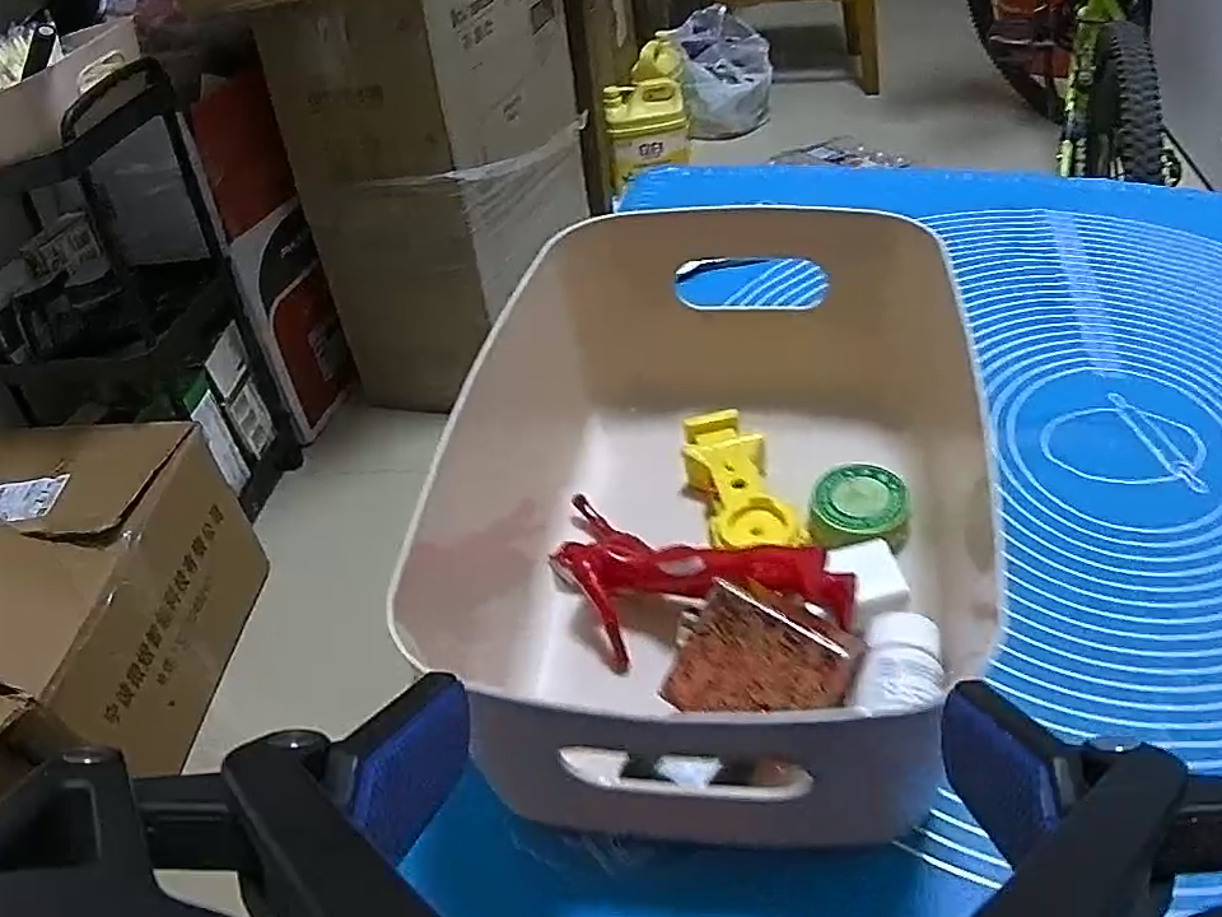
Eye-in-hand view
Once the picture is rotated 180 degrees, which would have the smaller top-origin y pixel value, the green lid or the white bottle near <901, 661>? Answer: The white bottle.
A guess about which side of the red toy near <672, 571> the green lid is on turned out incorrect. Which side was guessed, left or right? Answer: Left.
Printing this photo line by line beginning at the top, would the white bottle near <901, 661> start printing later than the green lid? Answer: Yes.
